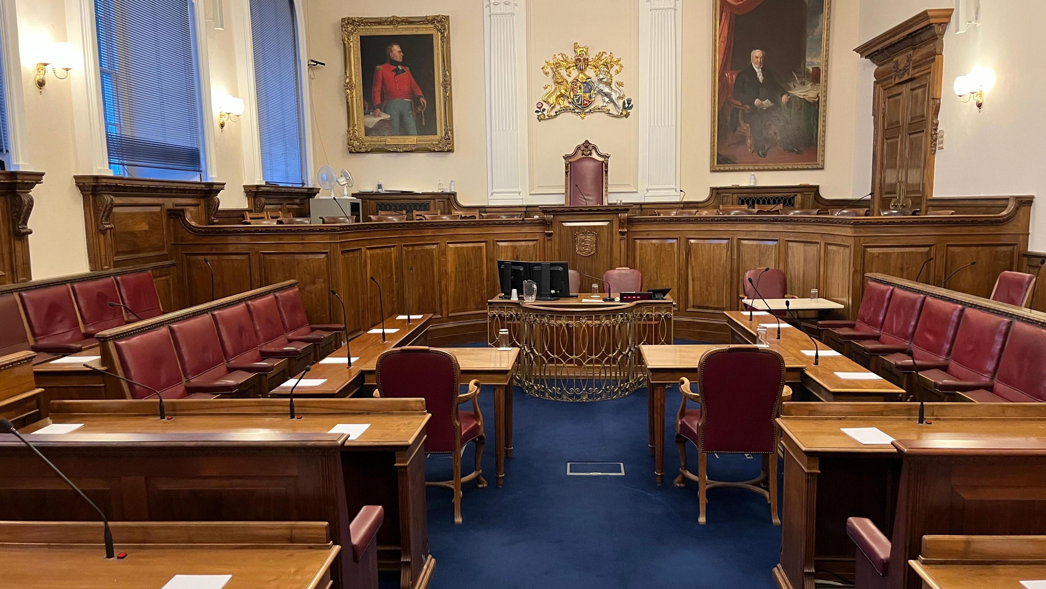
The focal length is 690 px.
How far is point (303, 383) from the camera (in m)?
3.961
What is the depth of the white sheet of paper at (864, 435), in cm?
274.0
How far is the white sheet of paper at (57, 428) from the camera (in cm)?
287.9
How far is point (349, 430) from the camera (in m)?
2.912
